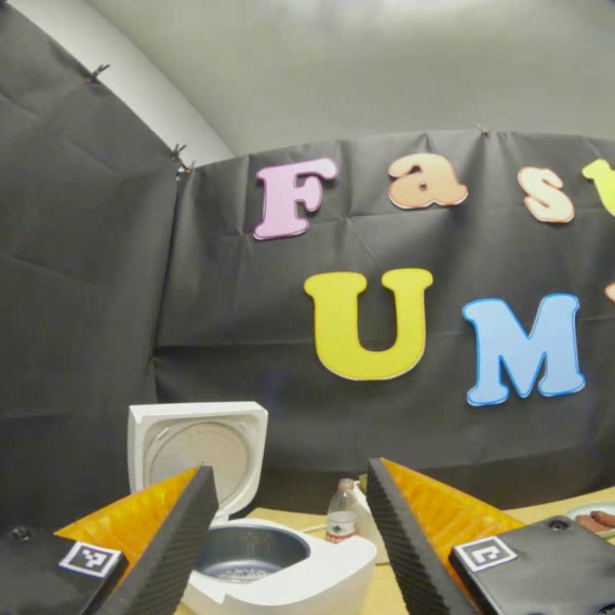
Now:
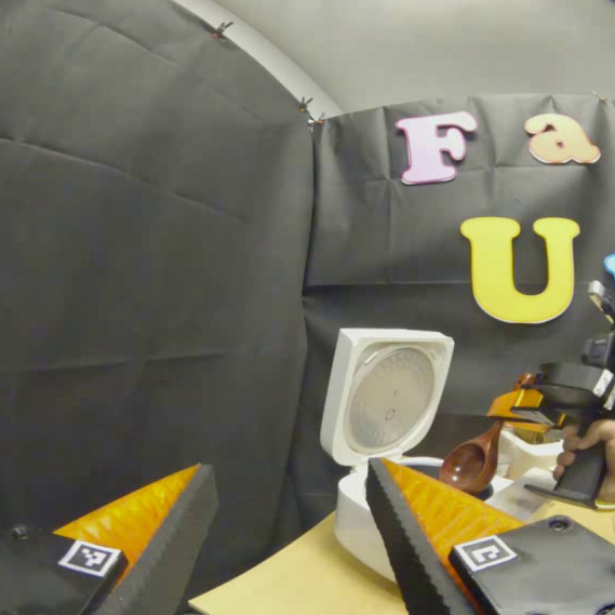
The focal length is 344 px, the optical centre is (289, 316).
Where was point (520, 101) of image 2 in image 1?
[391, 141]
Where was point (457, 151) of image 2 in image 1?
[312, 202]
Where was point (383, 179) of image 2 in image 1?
[236, 234]
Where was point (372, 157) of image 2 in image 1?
[229, 210]
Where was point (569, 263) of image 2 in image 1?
[420, 315]
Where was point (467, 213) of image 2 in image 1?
[313, 269]
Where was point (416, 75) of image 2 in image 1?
[310, 119]
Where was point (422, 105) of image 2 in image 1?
[287, 152]
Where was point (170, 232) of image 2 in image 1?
[7, 297]
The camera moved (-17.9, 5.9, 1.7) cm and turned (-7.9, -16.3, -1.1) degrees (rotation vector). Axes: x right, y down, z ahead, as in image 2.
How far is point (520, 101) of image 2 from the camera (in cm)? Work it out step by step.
Same point in image 1: (391, 141)
Lens distortion: too large to triangulate
Depth by eye ≈ 80.3 cm
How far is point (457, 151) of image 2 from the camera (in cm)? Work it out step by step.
Same point in image 1: (312, 202)
Lens distortion: too large to triangulate
Depth by eye ≈ 92.8 cm
